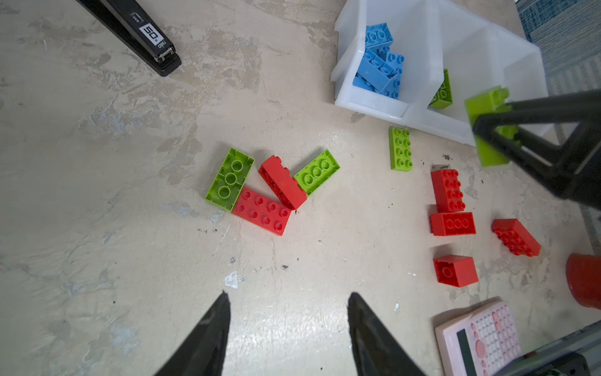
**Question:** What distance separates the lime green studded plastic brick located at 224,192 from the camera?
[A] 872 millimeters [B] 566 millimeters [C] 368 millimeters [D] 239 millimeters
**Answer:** [D]

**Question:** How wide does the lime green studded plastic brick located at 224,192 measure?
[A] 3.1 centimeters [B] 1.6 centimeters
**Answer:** [A]

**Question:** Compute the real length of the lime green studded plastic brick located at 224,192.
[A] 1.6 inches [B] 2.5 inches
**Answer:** [B]

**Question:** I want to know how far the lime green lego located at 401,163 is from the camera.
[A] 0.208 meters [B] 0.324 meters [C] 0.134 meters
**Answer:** [B]

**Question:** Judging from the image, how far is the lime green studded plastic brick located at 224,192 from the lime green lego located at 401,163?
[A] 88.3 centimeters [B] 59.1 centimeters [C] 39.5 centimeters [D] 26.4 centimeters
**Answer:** [D]

